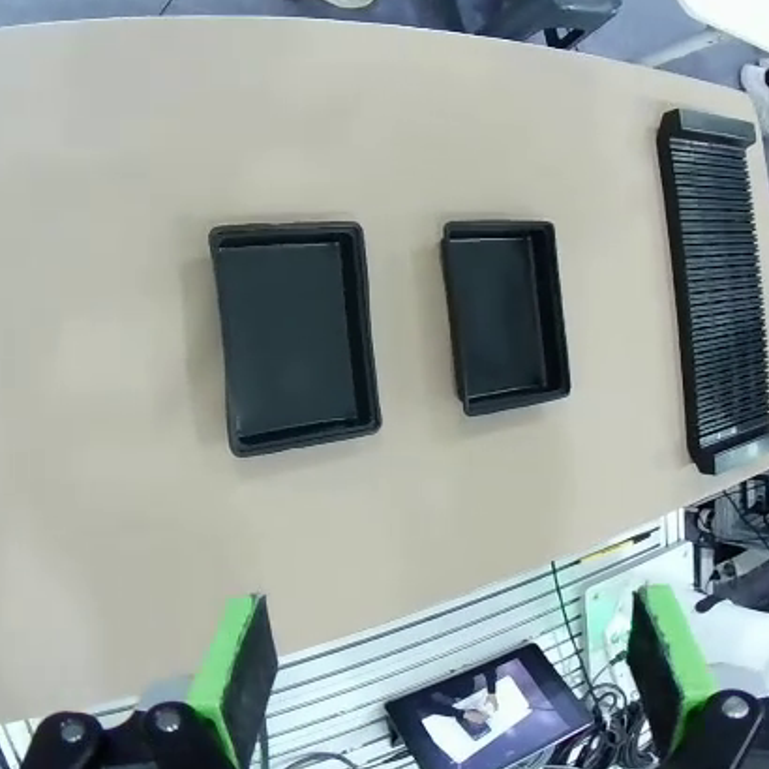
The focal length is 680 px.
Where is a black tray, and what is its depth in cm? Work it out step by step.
Pixel: (302, 389)
Edges: (285, 226), (306, 444)
Span in the image = sqrt((306 - 285)**2 + (444 - 226)**2) = 219 px
Actual span ~ 18.8 cm
Distance = focal length * actual span / span in the image = 680 * 18.8 / 219 = 58.4 cm
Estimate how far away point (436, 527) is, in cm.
67.5
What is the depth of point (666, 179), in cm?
81.7
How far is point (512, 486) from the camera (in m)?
0.722
